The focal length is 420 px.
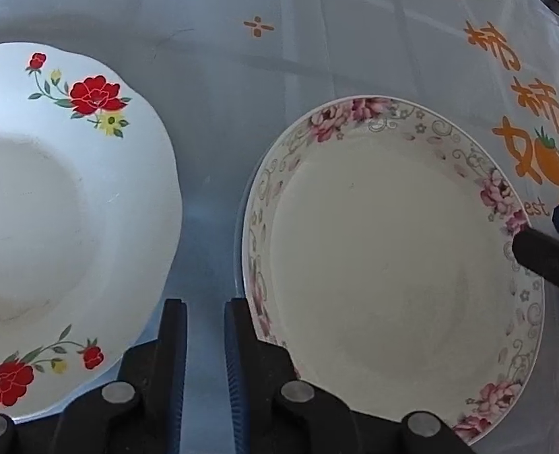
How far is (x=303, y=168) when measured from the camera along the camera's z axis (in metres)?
0.19

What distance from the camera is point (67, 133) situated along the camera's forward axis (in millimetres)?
175

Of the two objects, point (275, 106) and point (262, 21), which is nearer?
point (275, 106)

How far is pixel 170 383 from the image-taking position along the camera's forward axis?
8.0cm

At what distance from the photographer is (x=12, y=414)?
0.363 feet

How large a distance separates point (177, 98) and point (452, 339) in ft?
0.64

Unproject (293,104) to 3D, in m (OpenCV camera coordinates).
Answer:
(0.010, -0.071, 0.236)

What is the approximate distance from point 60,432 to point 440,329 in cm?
18.6

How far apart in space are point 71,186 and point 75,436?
0.14 metres

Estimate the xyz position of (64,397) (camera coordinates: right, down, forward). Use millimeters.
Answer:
(-71, 61, 120)

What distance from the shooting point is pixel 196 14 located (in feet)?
0.80

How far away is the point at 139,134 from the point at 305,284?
9.8 cm

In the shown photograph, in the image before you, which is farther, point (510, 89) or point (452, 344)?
point (510, 89)

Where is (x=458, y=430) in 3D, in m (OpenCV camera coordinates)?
(0.086, 0.092, 0.162)

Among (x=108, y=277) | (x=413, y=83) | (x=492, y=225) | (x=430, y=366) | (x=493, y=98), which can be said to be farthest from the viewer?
(x=493, y=98)

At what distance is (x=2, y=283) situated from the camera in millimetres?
151

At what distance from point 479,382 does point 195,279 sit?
0.15m

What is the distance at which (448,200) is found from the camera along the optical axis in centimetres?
22.4

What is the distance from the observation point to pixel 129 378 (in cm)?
8.2

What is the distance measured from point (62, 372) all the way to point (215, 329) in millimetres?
69

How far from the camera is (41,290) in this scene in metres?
0.16

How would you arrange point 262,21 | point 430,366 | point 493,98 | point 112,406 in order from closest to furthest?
point 112,406 < point 430,366 < point 262,21 < point 493,98
